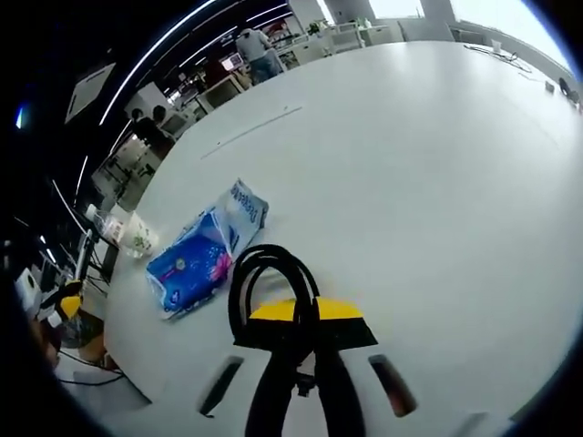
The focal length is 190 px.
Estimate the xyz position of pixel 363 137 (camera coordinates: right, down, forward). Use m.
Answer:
(0.085, -0.102, 0.236)

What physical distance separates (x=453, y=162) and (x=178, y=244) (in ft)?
1.100

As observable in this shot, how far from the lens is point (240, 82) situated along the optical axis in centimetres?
166.1

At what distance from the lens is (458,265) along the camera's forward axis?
10.7 centimetres

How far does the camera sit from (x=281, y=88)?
554 millimetres

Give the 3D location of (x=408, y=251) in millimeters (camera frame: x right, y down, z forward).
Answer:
(87, 31, 134)

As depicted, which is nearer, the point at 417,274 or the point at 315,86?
the point at 417,274

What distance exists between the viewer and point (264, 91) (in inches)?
24.63

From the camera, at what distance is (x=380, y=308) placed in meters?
0.120

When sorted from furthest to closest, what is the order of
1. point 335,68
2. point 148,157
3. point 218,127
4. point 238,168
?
point 148,157 > point 218,127 > point 335,68 > point 238,168

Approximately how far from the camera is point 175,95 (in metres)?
2.625

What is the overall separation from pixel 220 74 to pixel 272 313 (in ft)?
7.202

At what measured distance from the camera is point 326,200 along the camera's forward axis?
199mm

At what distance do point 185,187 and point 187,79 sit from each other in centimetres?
345.8

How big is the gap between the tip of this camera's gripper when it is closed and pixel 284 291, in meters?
0.041

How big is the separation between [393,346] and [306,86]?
58.2 centimetres

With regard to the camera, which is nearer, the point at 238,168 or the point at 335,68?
the point at 238,168

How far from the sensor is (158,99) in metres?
3.245

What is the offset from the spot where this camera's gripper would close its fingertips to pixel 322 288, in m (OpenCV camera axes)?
(0.007, 0.006, 0.020)

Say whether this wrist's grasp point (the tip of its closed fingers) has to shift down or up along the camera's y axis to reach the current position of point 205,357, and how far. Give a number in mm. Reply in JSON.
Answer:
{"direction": "down", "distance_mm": 98}

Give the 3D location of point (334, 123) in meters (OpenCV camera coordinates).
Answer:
(0.056, -0.143, 0.282)

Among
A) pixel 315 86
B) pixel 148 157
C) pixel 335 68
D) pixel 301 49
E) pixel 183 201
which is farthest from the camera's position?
pixel 148 157

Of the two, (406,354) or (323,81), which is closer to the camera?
(406,354)

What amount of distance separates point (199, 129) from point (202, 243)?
746mm

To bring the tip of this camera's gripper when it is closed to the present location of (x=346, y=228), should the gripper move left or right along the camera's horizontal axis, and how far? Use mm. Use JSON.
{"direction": "right", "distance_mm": 31}

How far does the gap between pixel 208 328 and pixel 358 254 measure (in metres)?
0.173

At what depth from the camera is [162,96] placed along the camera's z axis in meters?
3.291
